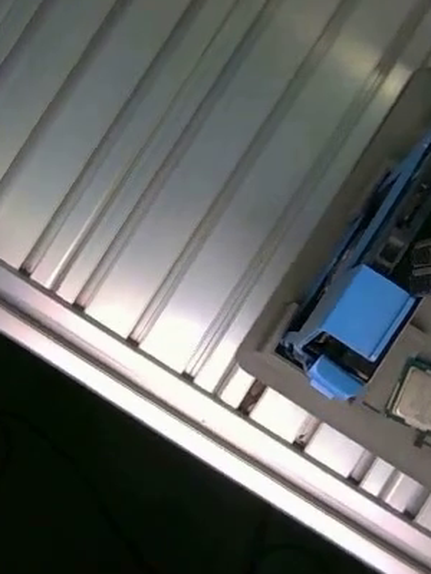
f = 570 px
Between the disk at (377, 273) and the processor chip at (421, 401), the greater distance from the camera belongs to the processor chip.
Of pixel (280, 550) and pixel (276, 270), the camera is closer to pixel (276, 270).
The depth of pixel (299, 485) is 14 inches.
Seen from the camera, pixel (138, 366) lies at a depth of 14 inches.
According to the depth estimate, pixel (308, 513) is 13 inches from the camera.
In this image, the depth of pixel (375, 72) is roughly 14 inches.
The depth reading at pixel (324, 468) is 13 inches.
